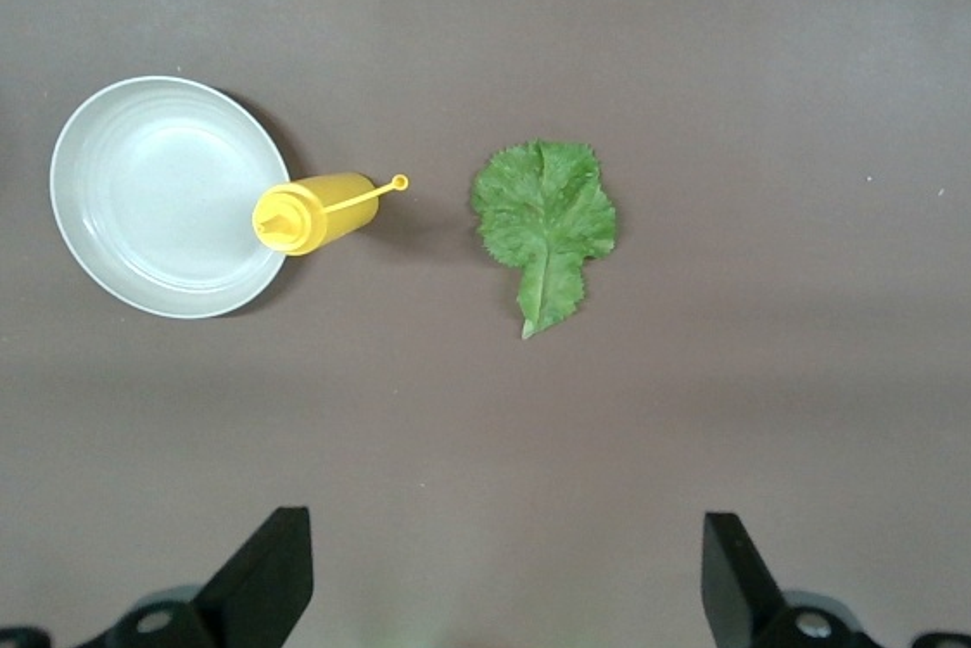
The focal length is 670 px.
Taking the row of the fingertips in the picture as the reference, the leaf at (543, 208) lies above it.
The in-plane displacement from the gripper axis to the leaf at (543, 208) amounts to 0.1 inches right and 3.0 inches up.
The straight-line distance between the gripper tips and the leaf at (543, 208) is 16.2 inches.
